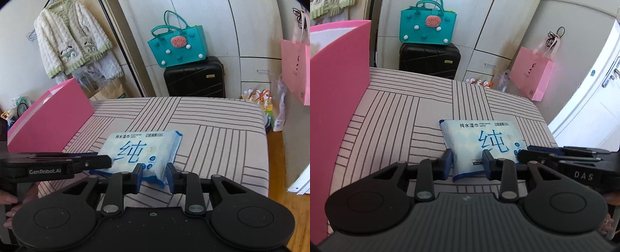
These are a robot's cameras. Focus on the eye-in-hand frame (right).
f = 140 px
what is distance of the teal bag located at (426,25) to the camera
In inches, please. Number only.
24.3
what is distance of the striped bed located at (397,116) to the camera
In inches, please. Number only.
7.2
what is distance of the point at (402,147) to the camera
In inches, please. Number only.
6.1
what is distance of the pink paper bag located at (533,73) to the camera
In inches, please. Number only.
29.7
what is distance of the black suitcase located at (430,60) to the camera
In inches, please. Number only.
28.9
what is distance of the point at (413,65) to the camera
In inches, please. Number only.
28.7
